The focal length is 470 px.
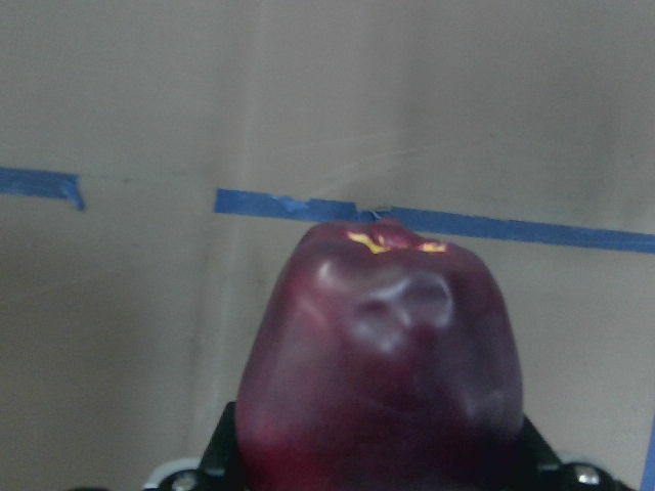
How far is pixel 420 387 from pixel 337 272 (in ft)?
0.156

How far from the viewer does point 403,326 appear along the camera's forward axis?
0.160 meters

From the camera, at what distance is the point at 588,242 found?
0.213 m

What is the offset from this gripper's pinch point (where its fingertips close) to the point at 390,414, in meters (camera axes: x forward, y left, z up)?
(-0.012, -0.006, 0.005)

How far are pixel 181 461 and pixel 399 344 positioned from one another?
0.325 feet

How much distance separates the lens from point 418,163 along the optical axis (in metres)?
0.192

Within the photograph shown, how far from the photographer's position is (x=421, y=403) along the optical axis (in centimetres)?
15.2

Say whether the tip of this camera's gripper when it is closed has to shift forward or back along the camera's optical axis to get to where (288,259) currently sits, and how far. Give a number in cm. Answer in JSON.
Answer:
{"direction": "forward", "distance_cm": 2.6}

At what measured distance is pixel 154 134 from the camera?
17.0 cm

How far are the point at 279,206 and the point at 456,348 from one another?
8.5cm

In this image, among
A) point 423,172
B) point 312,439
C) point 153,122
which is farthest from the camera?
point 423,172

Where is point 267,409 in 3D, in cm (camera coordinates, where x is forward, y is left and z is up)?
(14.9, 2.0, -5.1)

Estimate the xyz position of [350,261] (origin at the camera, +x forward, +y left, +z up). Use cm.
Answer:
(17.4, -0.7, -0.5)

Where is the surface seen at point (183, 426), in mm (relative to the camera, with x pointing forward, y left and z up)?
(186, 57, -70)

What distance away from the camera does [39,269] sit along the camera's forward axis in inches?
6.62

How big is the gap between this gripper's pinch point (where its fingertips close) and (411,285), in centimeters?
4.8

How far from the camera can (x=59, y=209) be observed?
167 mm

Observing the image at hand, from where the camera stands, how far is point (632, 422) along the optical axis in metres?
0.231

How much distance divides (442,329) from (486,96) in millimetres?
98

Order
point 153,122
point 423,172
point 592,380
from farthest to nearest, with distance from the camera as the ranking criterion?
point 592,380, point 423,172, point 153,122

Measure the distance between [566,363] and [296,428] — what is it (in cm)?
14.0

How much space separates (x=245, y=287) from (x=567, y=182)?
0.477 ft

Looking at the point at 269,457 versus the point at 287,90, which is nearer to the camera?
the point at 269,457

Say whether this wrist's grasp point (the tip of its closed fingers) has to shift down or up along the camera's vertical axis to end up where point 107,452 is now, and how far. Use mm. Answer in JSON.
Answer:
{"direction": "down", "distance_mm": 21}

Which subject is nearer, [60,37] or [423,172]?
[60,37]

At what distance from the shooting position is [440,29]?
0.614 feet

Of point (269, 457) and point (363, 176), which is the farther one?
point (363, 176)
